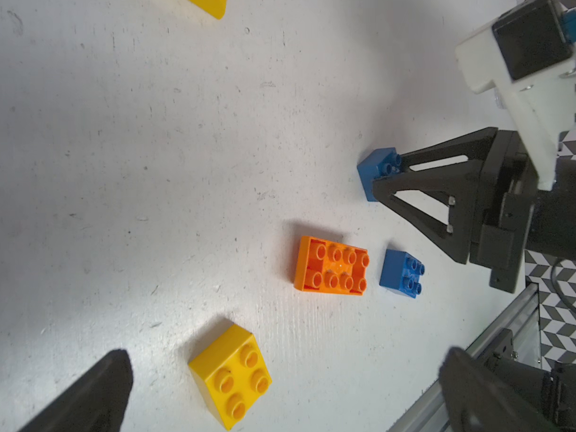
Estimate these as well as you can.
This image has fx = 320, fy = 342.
<question>Which image direction, left or right, takes a centred tool away from the blue brick at pixel [404, 268]?</question>
<answer>Left</answer>
<question>In a y-up frame laid over the photo, is the y component of the offset vector from the yellow brick at pixel [230, 373] toward the orange brick at pixel [331, 264] negative or positive?</question>
<answer>Positive</answer>
<question>Want the blue brick at pixel [404, 268] farther from the image centre? Push it from which side, right or left?</question>
<answer>Left</answer>
<question>For an arm entering from the right edge of the camera's view, which of the orange brick at pixel [331, 264] or the yellow brick at pixel [230, 373] is first in line?</question>
<answer>The orange brick</answer>
<question>If the camera fired its flash, would the blue brick at pixel [404, 268] catch less of that light than the yellow brick at pixel [230, 373]?</question>
<answer>Yes</answer>
<question>Reading the scene left to right like a line of text, which comes first, the orange brick at pixel [331, 264] or the yellow brick at pixel [230, 373]?</question>
<answer>The yellow brick</answer>
